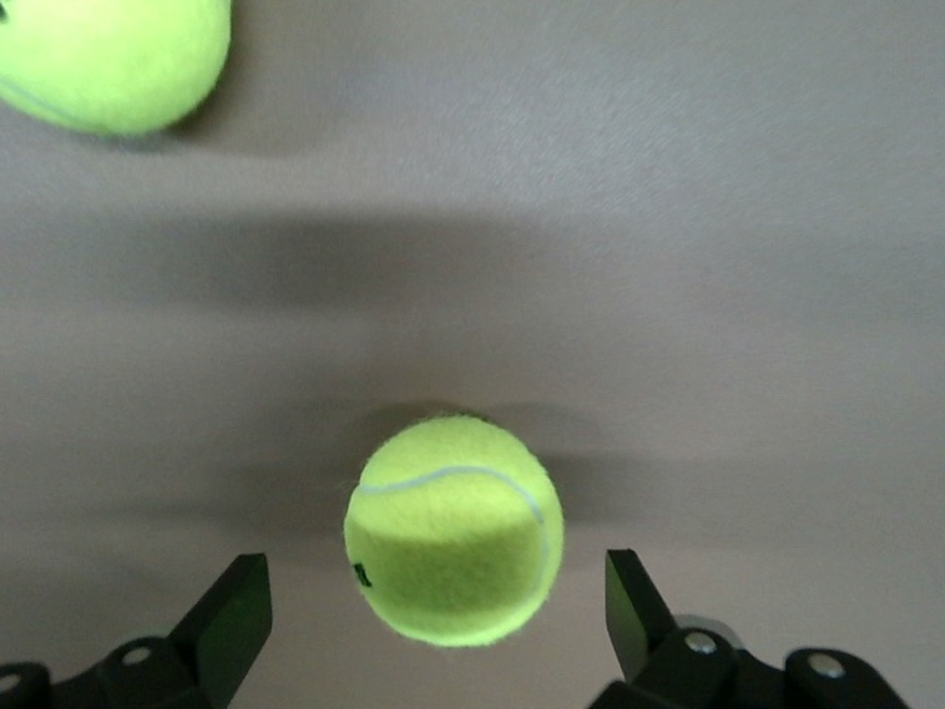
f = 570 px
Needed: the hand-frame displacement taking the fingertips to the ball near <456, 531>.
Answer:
0.6 cm right, 1.5 cm up, 1.0 cm back
